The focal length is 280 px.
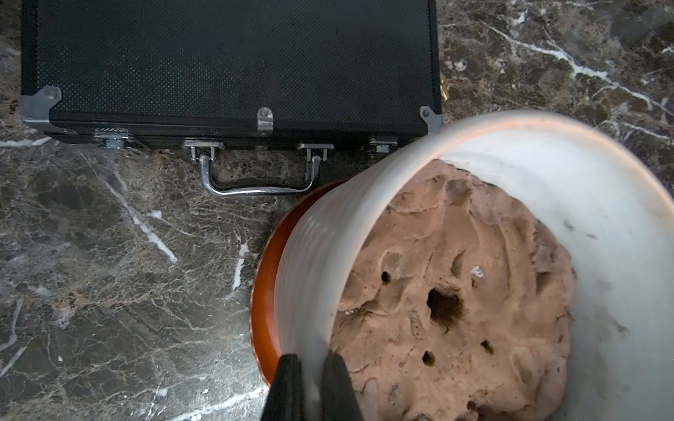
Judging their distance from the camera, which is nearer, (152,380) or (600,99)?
(152,380)

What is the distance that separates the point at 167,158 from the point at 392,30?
214mm

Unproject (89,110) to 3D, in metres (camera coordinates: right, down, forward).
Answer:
(-0.158, -0.059, 0.161)

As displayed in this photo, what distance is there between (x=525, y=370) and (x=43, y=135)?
355 mm

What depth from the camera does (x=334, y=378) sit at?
0.079 metres

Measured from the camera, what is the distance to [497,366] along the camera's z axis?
143mm

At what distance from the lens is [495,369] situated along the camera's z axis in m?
0.142

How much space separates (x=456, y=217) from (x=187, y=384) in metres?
0.242

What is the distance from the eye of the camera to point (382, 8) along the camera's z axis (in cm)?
23.0

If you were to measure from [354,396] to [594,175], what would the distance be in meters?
0.129

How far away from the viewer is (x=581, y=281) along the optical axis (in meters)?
0.155

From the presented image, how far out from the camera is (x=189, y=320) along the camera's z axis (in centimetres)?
22.6

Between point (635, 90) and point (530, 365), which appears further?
point (635, 90)

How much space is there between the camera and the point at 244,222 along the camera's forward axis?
244 millimetres

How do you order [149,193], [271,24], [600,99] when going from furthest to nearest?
1. [600,99]
2. [149,193]
3. [271,24]

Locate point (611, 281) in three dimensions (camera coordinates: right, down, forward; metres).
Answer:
(0.130, 0.032, 0.146)

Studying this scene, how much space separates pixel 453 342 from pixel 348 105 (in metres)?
0.164

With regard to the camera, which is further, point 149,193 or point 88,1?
point 149,193

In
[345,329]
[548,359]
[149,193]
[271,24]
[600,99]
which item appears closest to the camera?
[345,329]

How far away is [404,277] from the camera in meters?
0.133

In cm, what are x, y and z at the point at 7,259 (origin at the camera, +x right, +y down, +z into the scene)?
(-25.2, 3.5, 18.8)

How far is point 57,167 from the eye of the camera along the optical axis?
20.0 centimetres

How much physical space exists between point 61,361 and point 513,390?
305 millimetres
